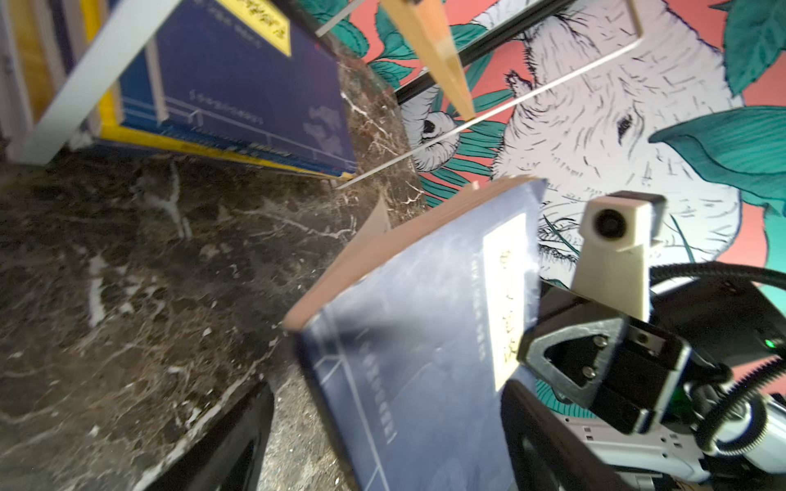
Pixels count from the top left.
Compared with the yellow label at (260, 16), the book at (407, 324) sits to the right in the photo.
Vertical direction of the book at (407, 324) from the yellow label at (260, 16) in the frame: down
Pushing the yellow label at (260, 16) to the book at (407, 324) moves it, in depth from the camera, closer
